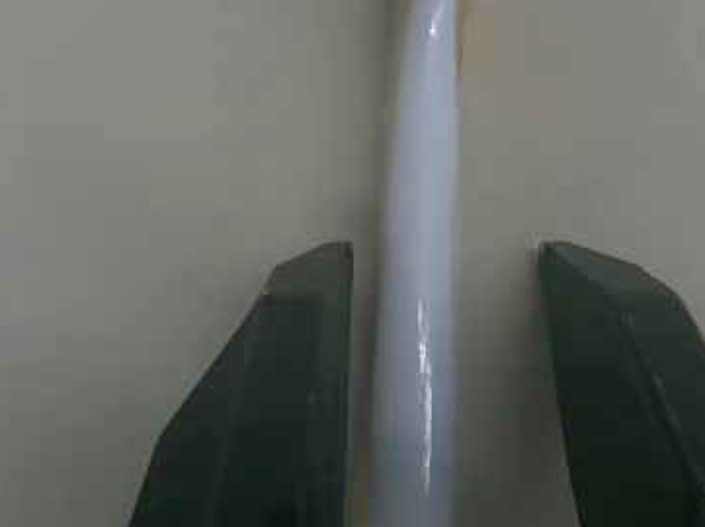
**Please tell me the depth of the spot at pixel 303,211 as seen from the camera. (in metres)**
0.107 m, roughly.

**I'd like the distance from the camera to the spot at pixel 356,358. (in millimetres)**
95 mm from the camera.

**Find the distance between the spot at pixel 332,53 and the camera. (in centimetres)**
11.2 cm from the camera.

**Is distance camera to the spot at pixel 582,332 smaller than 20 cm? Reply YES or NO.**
YES

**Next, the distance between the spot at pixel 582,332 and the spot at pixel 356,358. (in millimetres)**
roughly 30 mm

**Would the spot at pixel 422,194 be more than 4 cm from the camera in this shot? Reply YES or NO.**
YES

